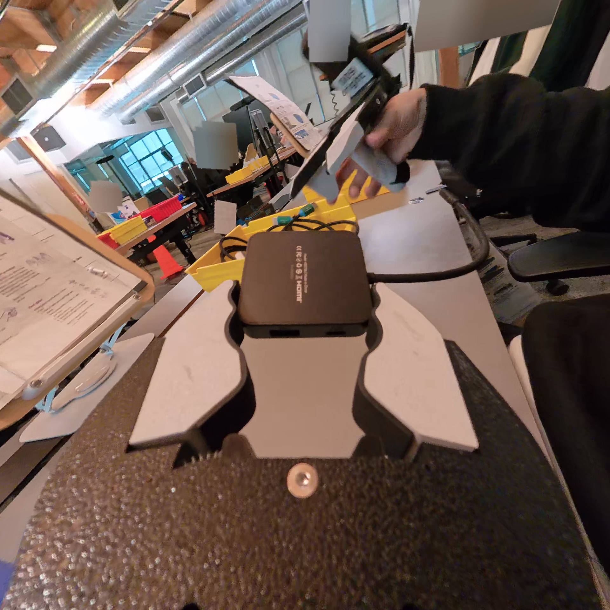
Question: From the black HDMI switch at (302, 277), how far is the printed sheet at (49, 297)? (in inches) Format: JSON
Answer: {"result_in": 19.3}

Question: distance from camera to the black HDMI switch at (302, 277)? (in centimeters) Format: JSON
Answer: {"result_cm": 12.2}

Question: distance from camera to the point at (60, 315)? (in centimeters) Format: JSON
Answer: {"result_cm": 39.8}

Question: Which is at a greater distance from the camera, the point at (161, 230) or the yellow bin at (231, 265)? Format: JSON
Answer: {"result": "point at (161, 230)"}

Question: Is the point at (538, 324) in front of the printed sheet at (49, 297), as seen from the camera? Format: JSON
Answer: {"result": true}

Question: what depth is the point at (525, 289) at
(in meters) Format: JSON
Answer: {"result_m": 0.749}

